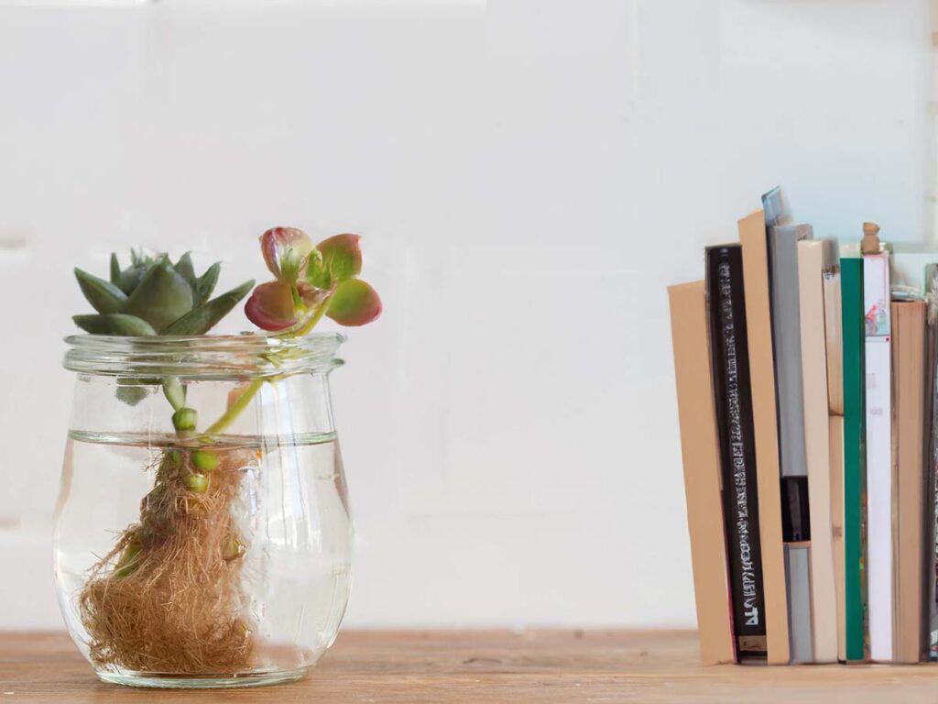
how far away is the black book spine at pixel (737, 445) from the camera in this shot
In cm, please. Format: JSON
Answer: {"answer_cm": 76}
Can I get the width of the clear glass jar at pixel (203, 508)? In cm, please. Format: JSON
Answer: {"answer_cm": 13}
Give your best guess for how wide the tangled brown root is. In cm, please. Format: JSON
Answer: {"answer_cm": 6}
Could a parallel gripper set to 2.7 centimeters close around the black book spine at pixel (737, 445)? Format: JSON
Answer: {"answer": true}
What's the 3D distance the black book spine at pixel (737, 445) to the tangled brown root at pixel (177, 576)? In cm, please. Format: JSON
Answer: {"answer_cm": 27}
